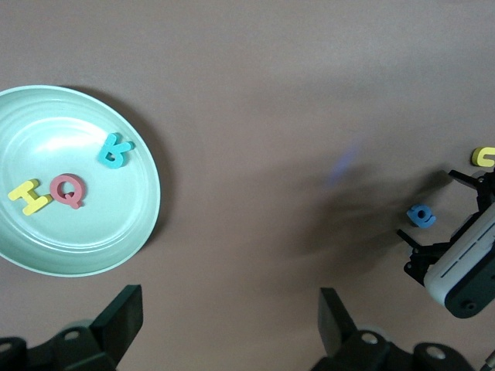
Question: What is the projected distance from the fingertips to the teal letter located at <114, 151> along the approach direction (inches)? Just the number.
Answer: 5.9

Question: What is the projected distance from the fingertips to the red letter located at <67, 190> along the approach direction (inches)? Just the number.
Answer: 6.2

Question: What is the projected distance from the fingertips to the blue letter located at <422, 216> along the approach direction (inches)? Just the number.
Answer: 8.1

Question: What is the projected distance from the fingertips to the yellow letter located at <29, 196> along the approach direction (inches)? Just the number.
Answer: 5.9

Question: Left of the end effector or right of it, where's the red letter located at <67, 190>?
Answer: left

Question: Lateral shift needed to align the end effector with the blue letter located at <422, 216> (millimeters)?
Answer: 223 to the right

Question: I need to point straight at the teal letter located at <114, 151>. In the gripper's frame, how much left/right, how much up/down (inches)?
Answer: 5.1 to the left, 3.4 up

